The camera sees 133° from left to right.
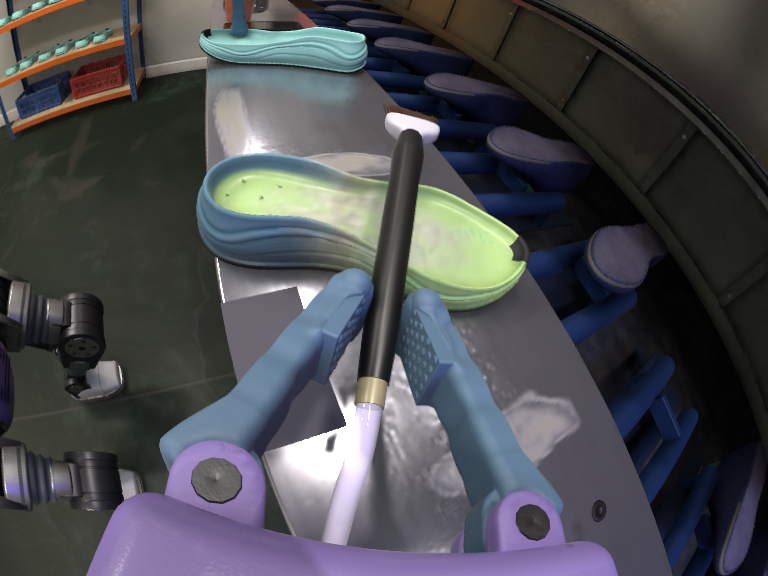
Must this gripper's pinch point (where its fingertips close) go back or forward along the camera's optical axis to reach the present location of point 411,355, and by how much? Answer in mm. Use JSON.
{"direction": "back", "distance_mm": 19}

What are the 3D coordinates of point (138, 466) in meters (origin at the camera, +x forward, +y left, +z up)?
(0.660, 0.693, -0.504)

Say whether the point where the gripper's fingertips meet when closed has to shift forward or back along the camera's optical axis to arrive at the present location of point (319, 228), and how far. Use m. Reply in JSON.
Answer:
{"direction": "forward", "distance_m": 0.055}

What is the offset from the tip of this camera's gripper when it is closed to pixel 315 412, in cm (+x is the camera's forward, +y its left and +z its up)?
(2.9, 3.6, -5.7)

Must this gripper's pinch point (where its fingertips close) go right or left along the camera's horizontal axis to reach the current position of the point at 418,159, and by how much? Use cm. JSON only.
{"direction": "right", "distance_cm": 2.1}

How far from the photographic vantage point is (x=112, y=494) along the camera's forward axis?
1.237ft

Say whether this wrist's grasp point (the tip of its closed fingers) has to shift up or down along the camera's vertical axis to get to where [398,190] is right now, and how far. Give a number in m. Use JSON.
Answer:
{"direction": "up", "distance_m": 0.058}

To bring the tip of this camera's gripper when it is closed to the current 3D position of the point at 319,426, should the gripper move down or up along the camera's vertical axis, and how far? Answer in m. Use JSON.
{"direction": "down", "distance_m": 0.064}

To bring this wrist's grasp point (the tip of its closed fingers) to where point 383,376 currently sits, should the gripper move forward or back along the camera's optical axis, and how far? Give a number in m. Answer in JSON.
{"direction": "back", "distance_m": 0.026}

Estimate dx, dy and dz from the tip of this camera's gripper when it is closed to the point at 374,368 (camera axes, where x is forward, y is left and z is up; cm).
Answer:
(-2.6, 0.3, -1.9)

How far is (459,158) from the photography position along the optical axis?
0.424 metres

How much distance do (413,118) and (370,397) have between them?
20.4 cm

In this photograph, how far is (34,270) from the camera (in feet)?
2.677

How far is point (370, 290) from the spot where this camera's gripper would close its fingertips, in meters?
0.016

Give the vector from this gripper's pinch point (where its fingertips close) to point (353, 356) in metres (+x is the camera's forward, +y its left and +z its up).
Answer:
(0.053, 0.017, -0.031)

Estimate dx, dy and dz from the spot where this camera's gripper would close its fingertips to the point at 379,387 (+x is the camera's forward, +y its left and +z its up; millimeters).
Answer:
(-28, 1, -25)

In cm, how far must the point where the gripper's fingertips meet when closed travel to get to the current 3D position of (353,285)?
2.3

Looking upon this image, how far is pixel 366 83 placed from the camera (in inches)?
16.17
